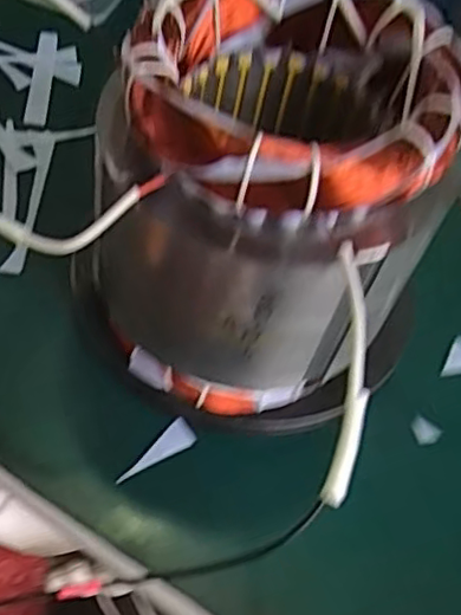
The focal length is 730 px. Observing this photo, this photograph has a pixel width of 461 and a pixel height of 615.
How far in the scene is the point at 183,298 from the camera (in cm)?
37.8

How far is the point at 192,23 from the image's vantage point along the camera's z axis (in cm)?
31.8

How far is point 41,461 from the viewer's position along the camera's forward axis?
0.357 meters

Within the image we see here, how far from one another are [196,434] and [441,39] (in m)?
0.208

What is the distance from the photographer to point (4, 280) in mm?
420

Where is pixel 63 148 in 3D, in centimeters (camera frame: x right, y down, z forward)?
(-11.8, -10.7, 50.2)

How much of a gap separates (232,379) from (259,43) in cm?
15.3

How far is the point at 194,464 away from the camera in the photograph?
1.217 feet

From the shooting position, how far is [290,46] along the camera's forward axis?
13.88 inches

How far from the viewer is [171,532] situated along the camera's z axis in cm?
34.6

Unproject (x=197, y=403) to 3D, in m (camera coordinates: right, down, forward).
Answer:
(-0.018, 0.051, 0.371)

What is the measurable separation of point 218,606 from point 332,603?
2.21 inches

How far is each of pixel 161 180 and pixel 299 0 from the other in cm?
11.1

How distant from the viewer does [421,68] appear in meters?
0.311

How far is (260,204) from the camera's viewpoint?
27.4 cm

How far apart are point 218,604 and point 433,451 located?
0.149 m

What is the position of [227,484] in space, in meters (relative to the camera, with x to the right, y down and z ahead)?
(-0.003, 0.092, 0.368)
